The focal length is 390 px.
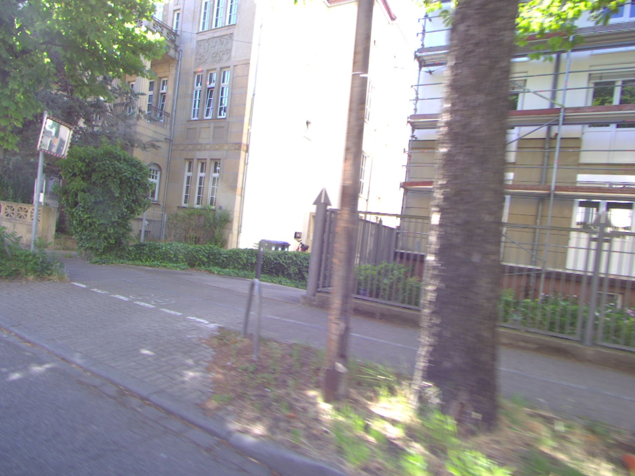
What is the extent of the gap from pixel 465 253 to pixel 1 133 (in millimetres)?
9562

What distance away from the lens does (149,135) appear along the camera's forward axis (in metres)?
18.1

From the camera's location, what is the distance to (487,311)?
2.94 metres

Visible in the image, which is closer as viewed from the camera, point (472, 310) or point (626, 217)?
point (472, 310)

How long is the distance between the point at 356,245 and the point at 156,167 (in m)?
17.6

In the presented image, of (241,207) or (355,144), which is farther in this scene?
(241,207)

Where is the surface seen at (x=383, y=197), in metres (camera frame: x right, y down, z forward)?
(4.11, -2.39, 24.54)

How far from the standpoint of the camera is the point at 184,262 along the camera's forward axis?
1300 cm

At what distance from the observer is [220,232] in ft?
56.3

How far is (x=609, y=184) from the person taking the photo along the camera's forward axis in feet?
36.0

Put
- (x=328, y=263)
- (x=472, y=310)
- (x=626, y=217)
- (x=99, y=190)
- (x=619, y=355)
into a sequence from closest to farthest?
(x=472, y=310), (x=619, y=355), (x=328, y=263), (x=99, y=190), (x=626, y=217)

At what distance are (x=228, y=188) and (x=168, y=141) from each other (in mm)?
4507

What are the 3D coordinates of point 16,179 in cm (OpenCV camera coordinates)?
(-1182, -219, 1533)

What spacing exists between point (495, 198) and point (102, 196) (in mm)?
11197

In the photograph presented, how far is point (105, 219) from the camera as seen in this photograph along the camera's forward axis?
11.3 m

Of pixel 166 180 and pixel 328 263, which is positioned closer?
pixel 328 263

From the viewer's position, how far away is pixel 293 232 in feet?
70.4

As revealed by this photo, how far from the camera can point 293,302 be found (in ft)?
28.4

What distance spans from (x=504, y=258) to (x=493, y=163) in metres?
0.70

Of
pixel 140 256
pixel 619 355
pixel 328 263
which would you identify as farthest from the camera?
pixel 140 256

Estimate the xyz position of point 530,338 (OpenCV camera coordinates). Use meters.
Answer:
(3.45, 1.57, 6.34)

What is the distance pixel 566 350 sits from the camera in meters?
6.11

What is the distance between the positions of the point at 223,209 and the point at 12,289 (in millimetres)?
10637
